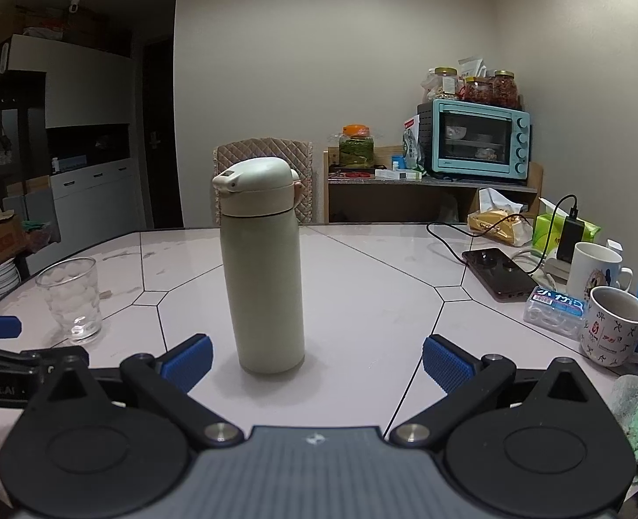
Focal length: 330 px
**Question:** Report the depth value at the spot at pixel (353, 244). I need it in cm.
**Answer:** 63.0 centimetres

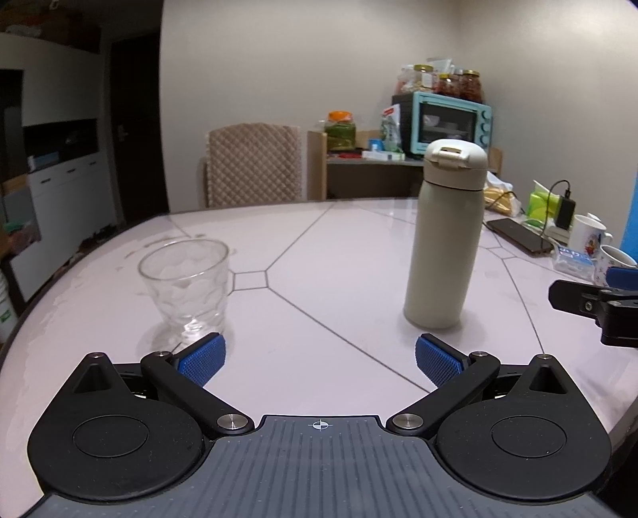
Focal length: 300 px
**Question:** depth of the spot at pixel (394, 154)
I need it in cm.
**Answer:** 116.4 centimetres

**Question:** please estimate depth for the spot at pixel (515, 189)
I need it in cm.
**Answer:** 114.1 centimetres

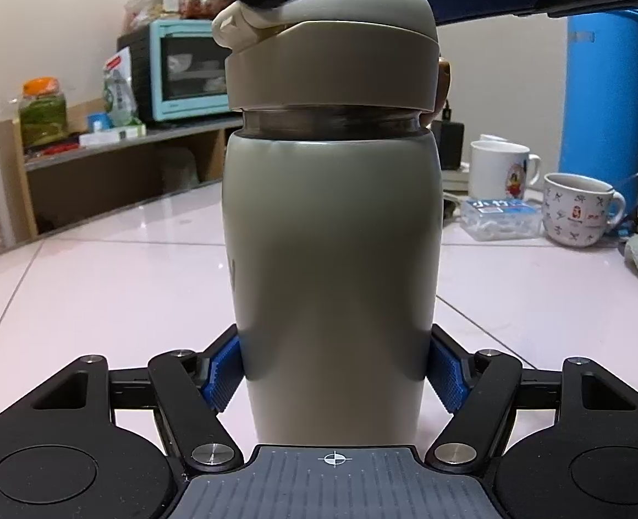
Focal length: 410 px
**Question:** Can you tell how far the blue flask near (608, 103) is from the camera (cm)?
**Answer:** 36.9 centimetres

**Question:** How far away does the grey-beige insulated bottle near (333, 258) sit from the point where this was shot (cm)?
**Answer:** 9.1 centimetres

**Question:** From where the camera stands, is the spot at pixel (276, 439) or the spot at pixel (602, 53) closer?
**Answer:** the spot at pixel (276, 439)

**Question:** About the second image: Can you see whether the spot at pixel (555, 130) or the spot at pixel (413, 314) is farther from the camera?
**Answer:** the spot at pixel (555, 130)

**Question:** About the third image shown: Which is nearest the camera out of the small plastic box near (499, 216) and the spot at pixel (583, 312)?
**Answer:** the spot at pixel (583, 312)

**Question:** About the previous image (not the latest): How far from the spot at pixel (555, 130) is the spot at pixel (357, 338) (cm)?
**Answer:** 121.4 centimetres

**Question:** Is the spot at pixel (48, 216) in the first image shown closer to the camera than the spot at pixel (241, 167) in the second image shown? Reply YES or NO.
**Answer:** NO

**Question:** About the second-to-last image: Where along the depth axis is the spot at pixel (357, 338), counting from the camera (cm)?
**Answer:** 29.7 centimetres

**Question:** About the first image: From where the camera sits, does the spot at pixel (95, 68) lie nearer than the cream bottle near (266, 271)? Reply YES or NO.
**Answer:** NO

